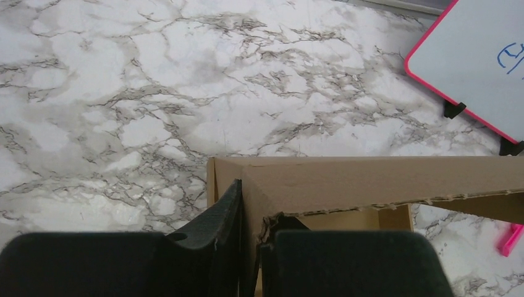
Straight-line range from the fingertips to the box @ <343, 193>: 2.3 in.
